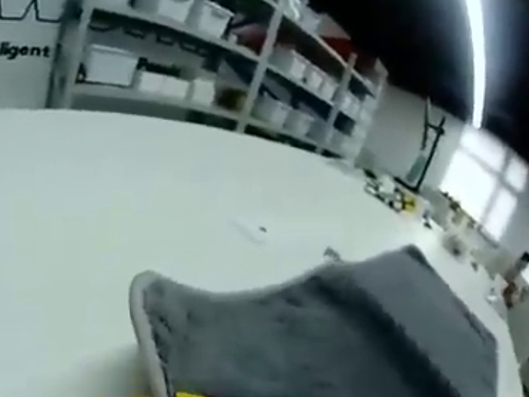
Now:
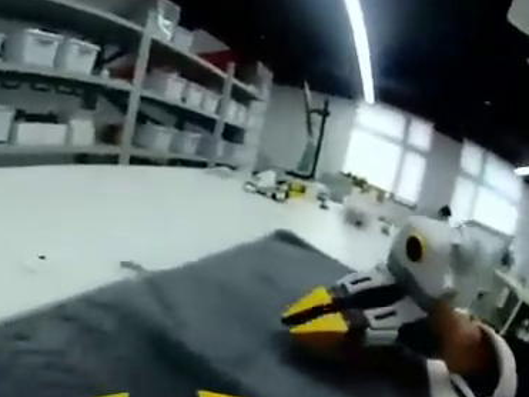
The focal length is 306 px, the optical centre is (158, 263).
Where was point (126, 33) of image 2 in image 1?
[258, 5]
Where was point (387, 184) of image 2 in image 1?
[477, 214]
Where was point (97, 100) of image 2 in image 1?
[220, 63]
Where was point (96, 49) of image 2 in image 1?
[229, 14]
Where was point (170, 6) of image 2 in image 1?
out of view
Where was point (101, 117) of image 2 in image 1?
[222, 81]
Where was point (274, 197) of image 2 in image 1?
[391, 206]
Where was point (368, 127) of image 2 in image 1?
[470, 151]
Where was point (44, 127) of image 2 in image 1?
[168, 80]
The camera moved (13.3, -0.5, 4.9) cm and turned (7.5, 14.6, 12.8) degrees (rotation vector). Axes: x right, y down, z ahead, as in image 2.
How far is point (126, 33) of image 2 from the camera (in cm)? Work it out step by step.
In image 1: (258, 5)
Lens distortion: too large to triangulate
Depth by eye: about 206.6 cm
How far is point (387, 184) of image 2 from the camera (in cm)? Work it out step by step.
In image 1: (477, 214)
Lens distortion: too large to triangulate
Depth by eye: about 406.6 cm
